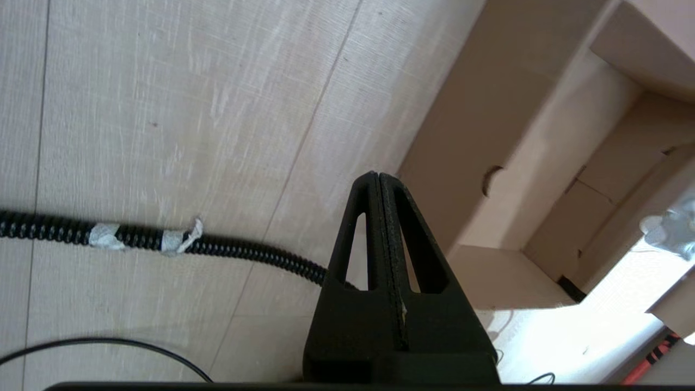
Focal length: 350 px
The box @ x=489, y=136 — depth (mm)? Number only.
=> 311
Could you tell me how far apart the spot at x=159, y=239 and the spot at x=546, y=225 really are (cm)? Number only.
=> 56.0
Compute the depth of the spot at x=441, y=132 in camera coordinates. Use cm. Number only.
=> 36.5
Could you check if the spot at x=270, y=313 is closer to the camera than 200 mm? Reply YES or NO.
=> NO
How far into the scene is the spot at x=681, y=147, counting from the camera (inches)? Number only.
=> 17.3
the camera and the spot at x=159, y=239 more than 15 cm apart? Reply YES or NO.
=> YES
